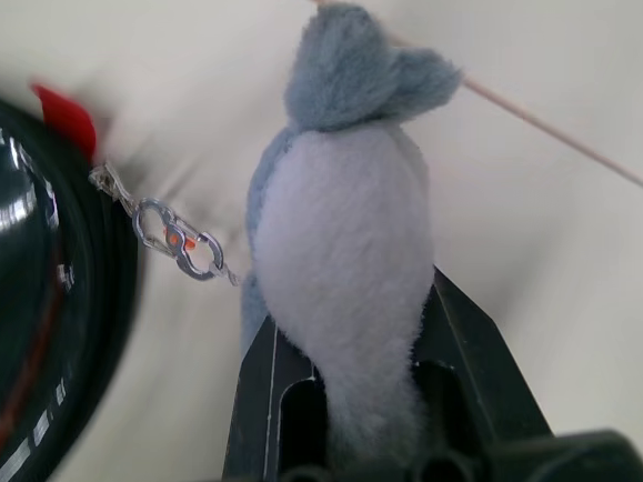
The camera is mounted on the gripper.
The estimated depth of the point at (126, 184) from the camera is 6in.
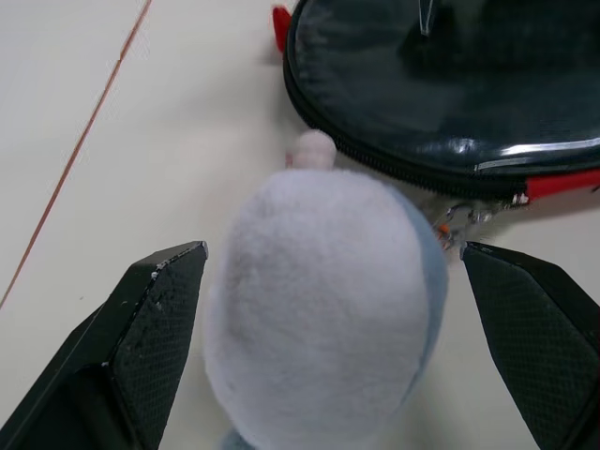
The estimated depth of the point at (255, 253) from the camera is 4in.
